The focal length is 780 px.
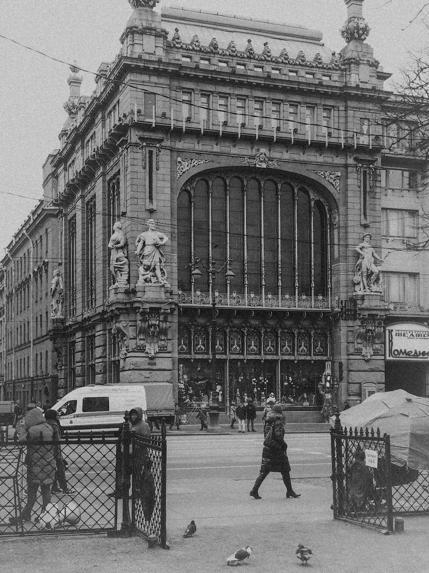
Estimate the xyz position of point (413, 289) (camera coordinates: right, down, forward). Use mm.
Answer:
(13222, 171, 52031)

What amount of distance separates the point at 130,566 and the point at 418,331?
42.9m

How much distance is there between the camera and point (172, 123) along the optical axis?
44.3m

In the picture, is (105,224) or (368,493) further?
(105,224)

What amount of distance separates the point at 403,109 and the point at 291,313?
2983cm

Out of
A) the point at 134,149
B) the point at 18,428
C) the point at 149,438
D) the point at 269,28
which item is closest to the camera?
the point at 149,438

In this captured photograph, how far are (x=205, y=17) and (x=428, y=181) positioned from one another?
18407 mm

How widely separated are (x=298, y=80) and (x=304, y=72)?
1160mm

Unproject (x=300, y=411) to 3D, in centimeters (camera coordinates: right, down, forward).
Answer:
(523, 757, 4731)

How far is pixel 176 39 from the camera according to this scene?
45.7 metres

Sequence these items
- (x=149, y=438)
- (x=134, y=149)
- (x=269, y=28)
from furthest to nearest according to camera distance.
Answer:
1. (x=269, y=28)
2. (x=134, y=149)
3. (x=149, y=438)

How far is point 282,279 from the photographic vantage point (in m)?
48.6

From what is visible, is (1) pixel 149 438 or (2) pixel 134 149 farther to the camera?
(2) pixel 134 149

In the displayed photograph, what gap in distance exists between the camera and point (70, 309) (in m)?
59.1

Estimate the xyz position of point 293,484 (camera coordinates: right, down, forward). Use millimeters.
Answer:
(1778, 4476, 17672)

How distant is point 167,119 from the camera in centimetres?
4438

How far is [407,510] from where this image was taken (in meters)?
12.9

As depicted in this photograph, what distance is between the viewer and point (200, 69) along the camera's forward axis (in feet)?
149

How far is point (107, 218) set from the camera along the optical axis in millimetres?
49938

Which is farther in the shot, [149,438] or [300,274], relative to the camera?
[300,274]

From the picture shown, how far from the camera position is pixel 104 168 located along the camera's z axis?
50188mm

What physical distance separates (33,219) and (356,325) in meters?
38.7

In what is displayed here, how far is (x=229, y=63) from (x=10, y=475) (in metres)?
38.8
